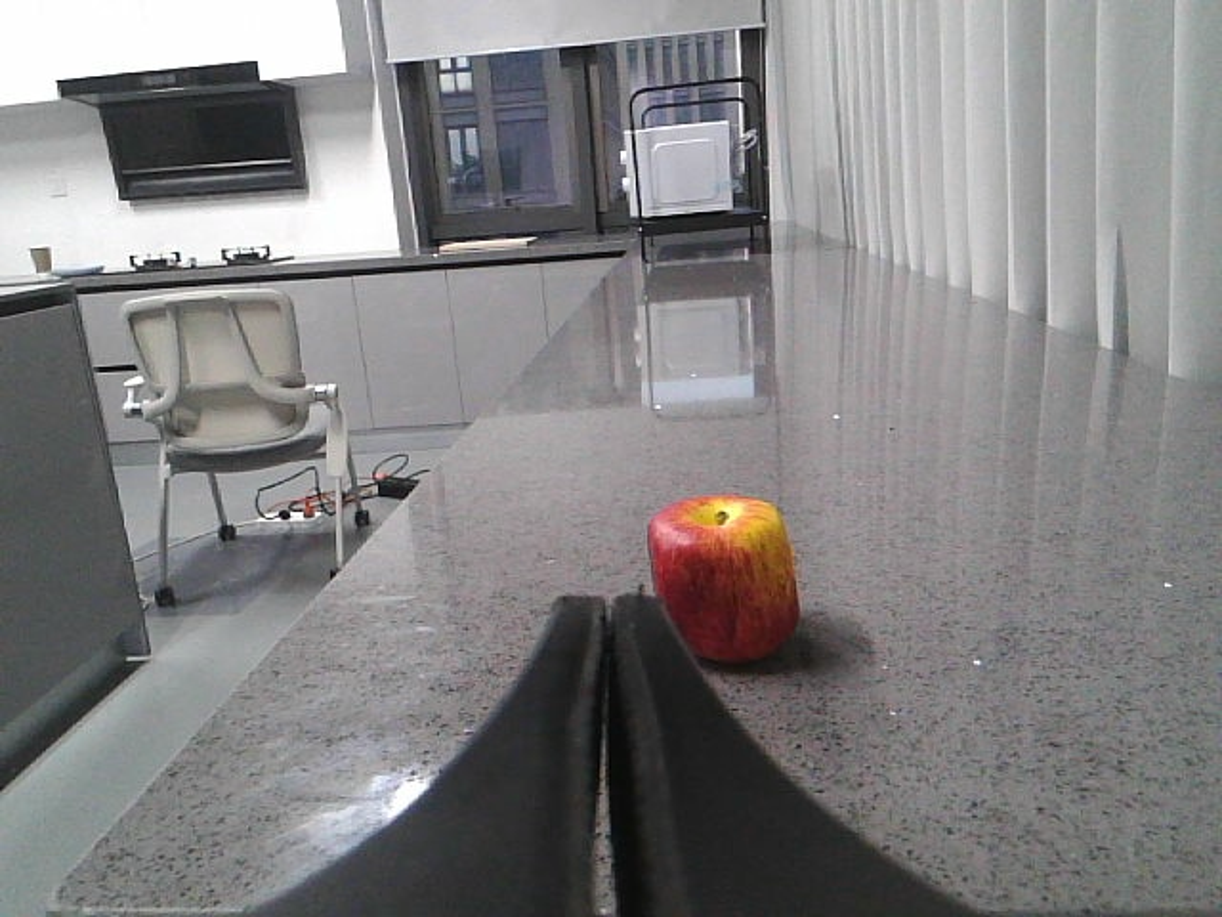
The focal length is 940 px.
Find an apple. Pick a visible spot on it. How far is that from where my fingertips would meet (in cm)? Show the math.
Where the fingertips would meet: pixel (607, 663), depth ≈ 12.0 cm
Apple: pixel (718, 549), depth ≈ 39.5 cm
Forward = object depth − fingertip depth = 39.5 − 12.0 = 27.5 cm
Right of the fingertips ≈ 4.7 cm
Down from the fingertips ≈ 2.1 cm
Straight-line distance = √(forward² + right² + down²) = √(27.5² + 4.7² + 2.1²) = 28.0 cm
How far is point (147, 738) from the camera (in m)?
2.010
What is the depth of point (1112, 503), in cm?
57.5
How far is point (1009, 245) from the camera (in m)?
1.345
